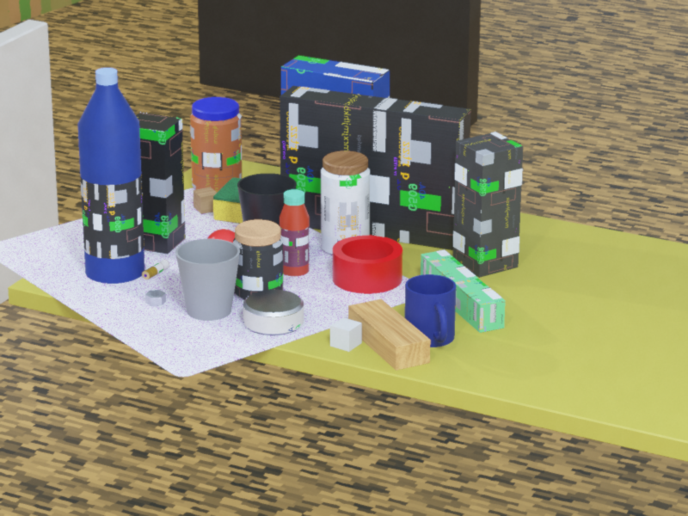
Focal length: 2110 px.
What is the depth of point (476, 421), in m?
4.223
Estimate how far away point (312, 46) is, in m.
5.855
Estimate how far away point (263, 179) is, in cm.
318.9
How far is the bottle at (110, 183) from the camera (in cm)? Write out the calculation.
Actual span ≈ 31.9 cm
Edge pixels: (105, 68), (116, 283)
Span in pixels = √((116 - 105)² + (283 - 68)²) = 215 px
Distance = focal length × actual span / span in pixels = 2110 × 31.9 / 215 = 313.1 cm
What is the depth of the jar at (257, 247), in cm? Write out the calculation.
Actual span ≈ 10.1 cm
Edge pixels: (257, 220), (258, 290)
Span in pixels = √((258 - 257)² + (290 - 220)²) = 70 px
Distance = focal length × actual span / span in pixels = 2110 × 10.1 / 70 = 304.4 cm
